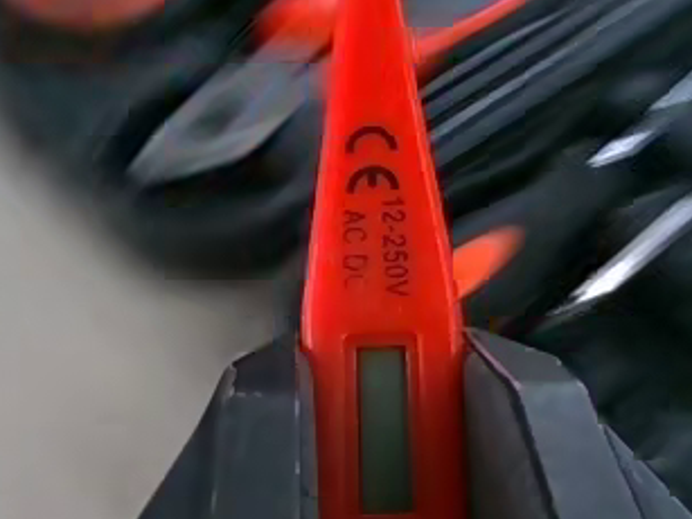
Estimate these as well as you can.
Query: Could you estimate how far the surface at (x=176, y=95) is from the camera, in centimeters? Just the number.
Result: 19.9
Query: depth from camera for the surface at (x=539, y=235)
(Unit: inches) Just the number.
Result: 7.3
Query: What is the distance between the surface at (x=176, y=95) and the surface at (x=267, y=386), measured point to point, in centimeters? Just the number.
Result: 13.1
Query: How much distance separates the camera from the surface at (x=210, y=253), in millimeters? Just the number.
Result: 181
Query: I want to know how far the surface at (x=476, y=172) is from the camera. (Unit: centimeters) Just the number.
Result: 19.4
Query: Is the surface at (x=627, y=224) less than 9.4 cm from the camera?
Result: No
